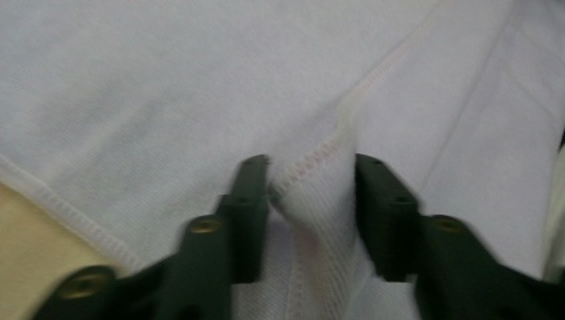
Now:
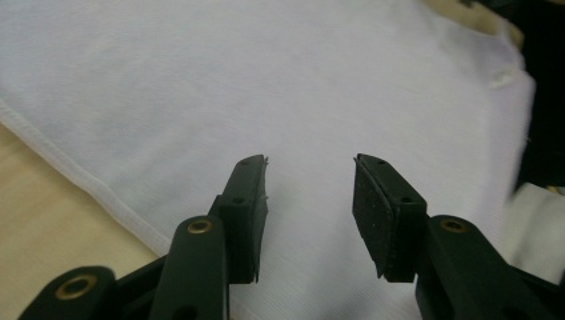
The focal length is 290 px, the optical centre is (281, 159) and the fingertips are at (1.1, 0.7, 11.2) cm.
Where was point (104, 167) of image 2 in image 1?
[46, 162]
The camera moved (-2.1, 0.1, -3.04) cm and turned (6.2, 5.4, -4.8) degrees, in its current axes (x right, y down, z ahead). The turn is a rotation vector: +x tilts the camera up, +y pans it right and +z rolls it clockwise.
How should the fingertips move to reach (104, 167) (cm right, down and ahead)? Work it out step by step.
In image 1: (46, 162)
Lens distortion: small
Without the rotation = (46, 162) rotated by (-6.2, -5.4, 4.8) degrees = (-5, 172)
Shift in x = -5 - 104 = -109 px
Pixels from centre = -5 - 281 = -286 px
Depth = (focal length * move right - pixels from centre * move ahead) / shift = (290 * (-2.1) - (-286) * (-3.04)) / (-109) = (-609 - 869.44) / (-109) = -1478.44 / (-109) = 13.6 cm
Right of the camera = (x - centre x) * depth / focal length = (104 - 281) * 13.6 / 290 = -8.3 cm
Down from the camera = (y - centre y) * depth / focal length = (167 - 159) * 13.6 / 290 = 0.4 cm
From the fingertips = (right, down, depth) - fingertips = (-8.3, 0.4, 13.6) - (1.1, 0.7, 11.2) = (-9.4, -0.3, 2.4) cm
If I closed now, would that point be between the fingertips? no
